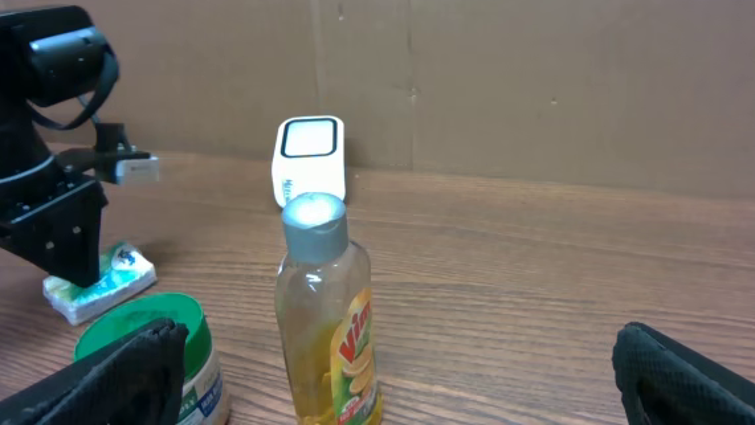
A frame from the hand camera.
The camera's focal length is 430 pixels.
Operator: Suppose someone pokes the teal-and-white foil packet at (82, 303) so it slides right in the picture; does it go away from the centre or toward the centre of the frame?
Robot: toward the centre
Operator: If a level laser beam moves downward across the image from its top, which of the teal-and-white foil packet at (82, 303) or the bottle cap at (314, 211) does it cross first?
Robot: the bottle cap
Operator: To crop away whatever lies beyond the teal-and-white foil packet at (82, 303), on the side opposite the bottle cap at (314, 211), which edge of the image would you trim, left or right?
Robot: left
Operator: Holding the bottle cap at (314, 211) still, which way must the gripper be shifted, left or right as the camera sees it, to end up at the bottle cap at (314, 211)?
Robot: left
